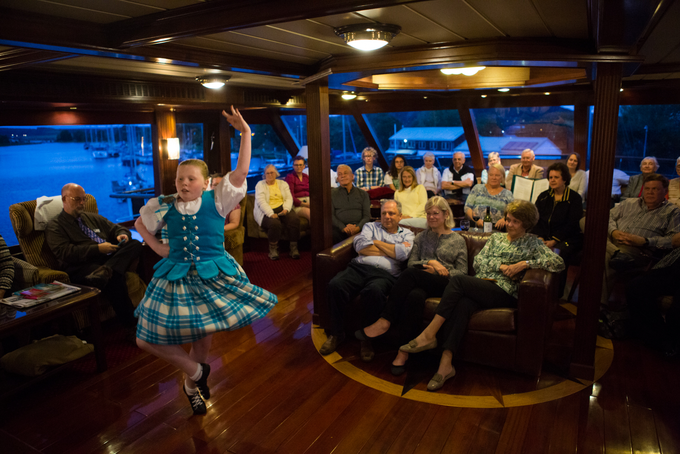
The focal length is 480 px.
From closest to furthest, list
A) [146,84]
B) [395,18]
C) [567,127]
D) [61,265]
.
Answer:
[395,18] < [61,265] < [146,84] < [567,127]

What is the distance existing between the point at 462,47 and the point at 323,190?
1.54 meters

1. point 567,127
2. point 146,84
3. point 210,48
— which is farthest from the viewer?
point 567,127

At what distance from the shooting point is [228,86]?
5660mm

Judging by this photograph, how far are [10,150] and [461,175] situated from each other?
5734 millimetres

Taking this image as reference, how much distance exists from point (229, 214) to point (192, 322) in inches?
113

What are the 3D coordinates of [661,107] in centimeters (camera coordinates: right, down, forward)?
(433, -160, 646)

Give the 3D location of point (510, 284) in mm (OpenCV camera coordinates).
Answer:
(1150, 391, 3238)

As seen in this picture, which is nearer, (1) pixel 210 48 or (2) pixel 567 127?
(1) pixel 210 48

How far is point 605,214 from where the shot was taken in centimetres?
294

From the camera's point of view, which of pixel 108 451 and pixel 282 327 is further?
pixel 282 327

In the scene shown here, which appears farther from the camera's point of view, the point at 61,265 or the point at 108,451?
the point at 61,265

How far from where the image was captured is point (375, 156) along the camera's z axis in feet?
23.8

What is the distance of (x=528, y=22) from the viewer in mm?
2488

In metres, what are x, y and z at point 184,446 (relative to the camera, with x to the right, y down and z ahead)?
(-0.83, 1.17, 2.55)

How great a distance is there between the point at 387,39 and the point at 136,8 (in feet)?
4.03

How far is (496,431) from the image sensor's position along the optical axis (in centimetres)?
264

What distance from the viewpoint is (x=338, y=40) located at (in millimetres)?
2842

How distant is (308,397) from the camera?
3.02 metres

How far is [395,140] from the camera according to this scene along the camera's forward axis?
8719 mm

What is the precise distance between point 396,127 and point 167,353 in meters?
6.74

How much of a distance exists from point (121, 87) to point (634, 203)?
4.79 meters

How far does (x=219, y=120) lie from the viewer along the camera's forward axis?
7160 millimetres
